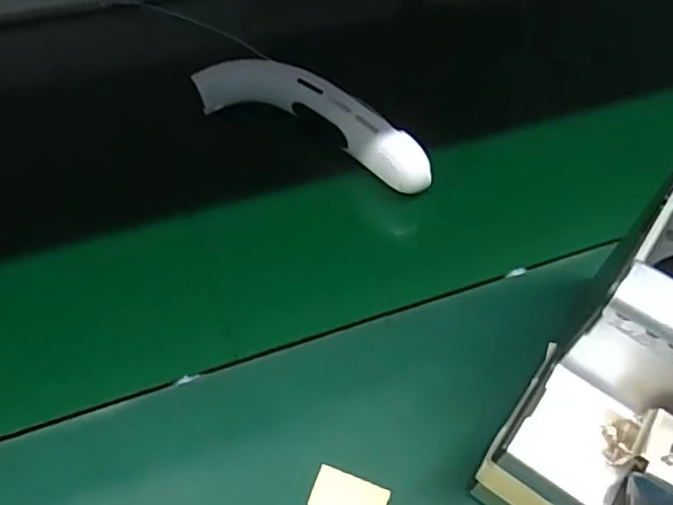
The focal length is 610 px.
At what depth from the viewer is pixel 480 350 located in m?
0.388

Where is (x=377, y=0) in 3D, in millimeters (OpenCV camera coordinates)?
(94, -574, 1397)

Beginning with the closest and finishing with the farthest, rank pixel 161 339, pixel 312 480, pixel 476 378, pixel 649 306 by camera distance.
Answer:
pixel 649 306 < pixel 312 480 < pixel 476 378 < pixel 161 339

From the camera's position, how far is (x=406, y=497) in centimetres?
34.0

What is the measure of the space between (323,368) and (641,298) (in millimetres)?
190

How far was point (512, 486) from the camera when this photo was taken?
30.4 cm

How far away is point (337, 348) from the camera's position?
0.386 m

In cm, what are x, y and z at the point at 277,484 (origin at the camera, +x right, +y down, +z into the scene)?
(-3.2, 12.8, 33.9)

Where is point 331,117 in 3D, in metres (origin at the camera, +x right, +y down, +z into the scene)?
(-0.004, -0.105, 0.477)

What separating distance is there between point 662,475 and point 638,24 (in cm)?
85.2

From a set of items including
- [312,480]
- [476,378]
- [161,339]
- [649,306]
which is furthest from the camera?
[161,339]

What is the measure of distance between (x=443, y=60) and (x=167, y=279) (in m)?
1.146

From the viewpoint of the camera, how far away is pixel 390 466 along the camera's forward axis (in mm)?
350

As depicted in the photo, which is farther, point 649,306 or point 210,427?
point 210,427

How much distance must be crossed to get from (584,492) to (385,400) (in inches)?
4.92

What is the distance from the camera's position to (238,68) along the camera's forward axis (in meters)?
0.478

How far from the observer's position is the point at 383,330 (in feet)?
1.300

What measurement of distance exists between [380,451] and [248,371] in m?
0.093

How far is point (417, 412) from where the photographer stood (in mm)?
367

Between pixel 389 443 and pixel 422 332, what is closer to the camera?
pixel 389 443

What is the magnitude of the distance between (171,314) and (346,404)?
0.736 feet

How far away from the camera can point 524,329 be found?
0.394 m

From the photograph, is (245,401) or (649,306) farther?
(245,401)
